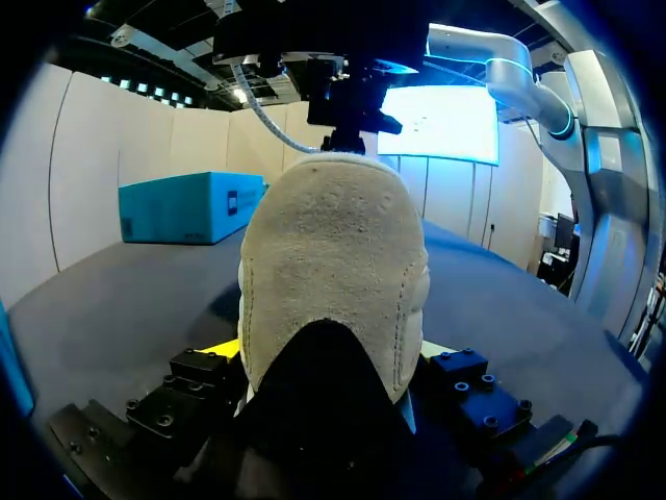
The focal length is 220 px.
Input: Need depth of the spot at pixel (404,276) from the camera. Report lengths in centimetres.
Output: about 8.0 cm
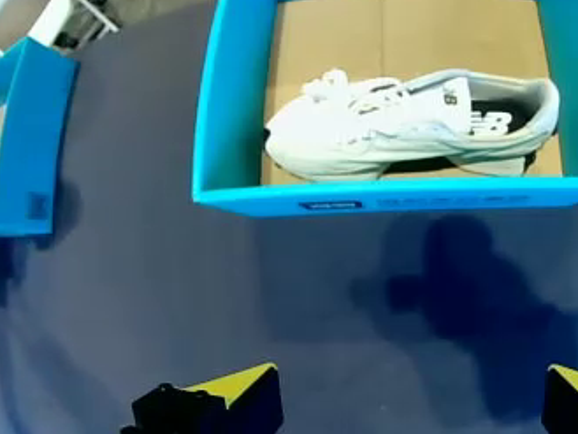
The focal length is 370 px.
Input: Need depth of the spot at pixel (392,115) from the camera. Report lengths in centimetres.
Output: about 29.8 cm
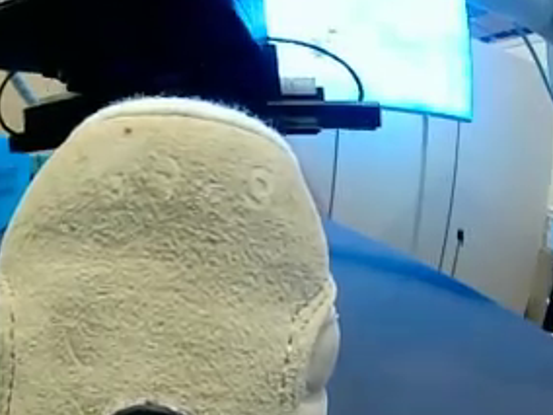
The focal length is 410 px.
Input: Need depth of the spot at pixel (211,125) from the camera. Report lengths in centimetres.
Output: about 6.6 cm
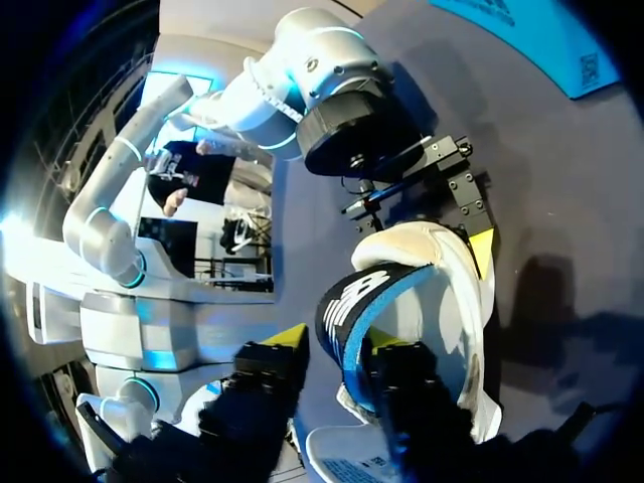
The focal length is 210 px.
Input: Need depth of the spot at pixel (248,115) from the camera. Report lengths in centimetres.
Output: about 20.3 cm
